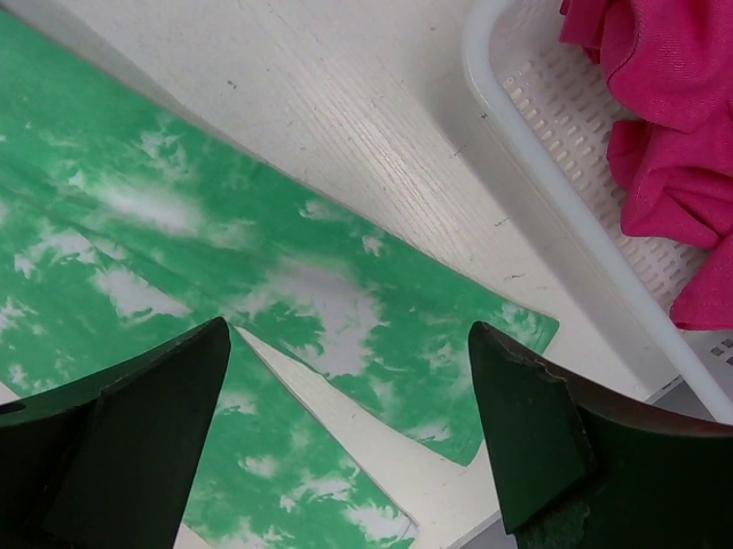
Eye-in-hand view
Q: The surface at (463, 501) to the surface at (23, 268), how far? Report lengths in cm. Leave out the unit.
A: 40.7
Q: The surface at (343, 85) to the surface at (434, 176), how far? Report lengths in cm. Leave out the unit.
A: 9.2
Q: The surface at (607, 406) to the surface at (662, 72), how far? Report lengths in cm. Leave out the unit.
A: 25.4
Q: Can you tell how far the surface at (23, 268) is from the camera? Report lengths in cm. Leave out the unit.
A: 33.0
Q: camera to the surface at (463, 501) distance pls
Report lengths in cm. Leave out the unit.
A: 40.1
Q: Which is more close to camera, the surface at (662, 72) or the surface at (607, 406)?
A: surface at (607, 406)
